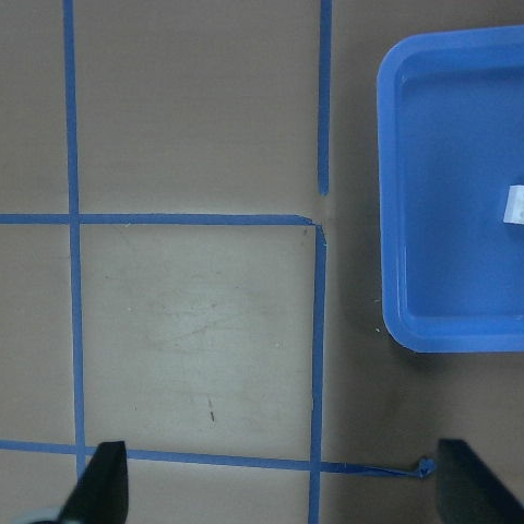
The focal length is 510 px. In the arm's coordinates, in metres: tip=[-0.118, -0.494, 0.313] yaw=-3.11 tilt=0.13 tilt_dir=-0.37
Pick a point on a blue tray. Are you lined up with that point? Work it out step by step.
Blue tray: at (486, 108)
Spot straight below the gripper: (301, 302)
Offset right in the picture: about 0.161 m
Offset up in the picture: about 0.171 m
Picture right, in the arm's axes = (cos(yaw), sin(yaw)) = (cos(-3.11), sin(-3.11)) = (-1.000, -0.032)
Picture up, in the arm's axes = (-sin(yaw), cos(yaw)) = (0.032, -1.000)
Move = offset right * picture right + offset up * picture up = 0.161 * (-1.000, -0.032) + 0.171 * (0.032, -1.000) = (-0.156, -0.176) m
Goal = tip + move = (-0.118, -0.494) + (-0.156, -0.176) = (-0.274, -0.670) m
Length of the move = sqrt((-0.156)^2 + (-0.176)^2) = 0.235 m
Lined up (within 0.02 m)? 0.235 >= 0.02, so no
